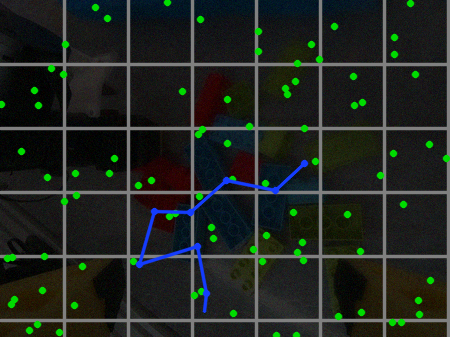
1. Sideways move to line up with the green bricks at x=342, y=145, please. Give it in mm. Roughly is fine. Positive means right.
110
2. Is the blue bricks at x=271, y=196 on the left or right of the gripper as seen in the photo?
right
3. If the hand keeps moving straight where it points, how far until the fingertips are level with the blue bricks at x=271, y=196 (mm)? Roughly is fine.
169
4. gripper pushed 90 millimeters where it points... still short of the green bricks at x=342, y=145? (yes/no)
yes
